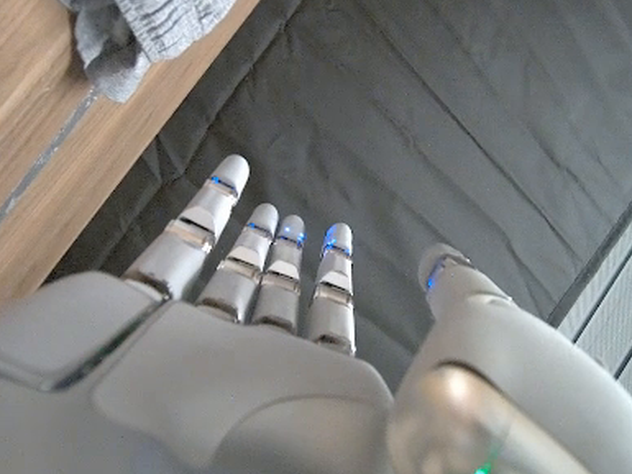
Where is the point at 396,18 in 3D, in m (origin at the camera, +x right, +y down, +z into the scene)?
(0.137, -0.345, 0.624)

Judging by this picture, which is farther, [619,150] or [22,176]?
[619,150]

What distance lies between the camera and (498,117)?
0.69m

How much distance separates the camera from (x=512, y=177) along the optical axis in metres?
0.70

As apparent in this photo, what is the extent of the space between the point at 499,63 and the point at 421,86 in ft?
0.55

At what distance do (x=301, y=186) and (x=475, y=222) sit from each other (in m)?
0.34

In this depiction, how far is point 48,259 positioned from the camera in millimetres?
487

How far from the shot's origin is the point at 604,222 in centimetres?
76.9

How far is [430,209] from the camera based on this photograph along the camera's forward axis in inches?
26.34

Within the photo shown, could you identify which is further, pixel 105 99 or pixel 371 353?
pixel 371 353

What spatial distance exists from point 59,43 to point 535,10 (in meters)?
0.79

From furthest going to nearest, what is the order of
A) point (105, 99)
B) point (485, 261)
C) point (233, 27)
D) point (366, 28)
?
point (485, 261) > point (366, 28) > point (233, 27) > point (105, 99)

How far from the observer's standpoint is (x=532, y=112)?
70.5 cm

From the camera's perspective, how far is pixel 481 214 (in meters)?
0.69

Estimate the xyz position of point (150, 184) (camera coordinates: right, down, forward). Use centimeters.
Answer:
(-25.4, -7.4, 54.9)

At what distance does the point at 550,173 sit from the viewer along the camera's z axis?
726mm

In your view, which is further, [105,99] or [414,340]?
[414,340]

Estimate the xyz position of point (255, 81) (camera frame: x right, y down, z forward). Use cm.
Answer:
(-9.7, -22.9, 57.3)

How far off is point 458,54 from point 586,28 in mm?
290

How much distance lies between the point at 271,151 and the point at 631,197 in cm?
76.1

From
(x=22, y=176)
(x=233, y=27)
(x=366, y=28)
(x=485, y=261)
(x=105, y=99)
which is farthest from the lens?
(x=485, y=261)

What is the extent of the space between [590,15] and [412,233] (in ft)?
1.76

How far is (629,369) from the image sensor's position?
895 millimetres
